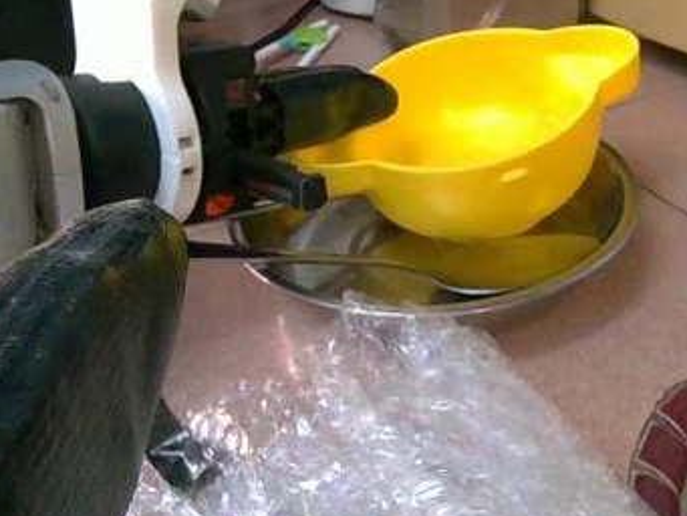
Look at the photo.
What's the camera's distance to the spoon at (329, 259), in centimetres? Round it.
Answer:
30 centimetres
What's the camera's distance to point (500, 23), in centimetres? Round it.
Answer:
46 centimetres
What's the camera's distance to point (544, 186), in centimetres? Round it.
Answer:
28 centimetres
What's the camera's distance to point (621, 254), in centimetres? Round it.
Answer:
32 centimetres
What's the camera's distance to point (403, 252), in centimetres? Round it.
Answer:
32 centimetres
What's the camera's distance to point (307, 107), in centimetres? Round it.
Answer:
29 centimetres
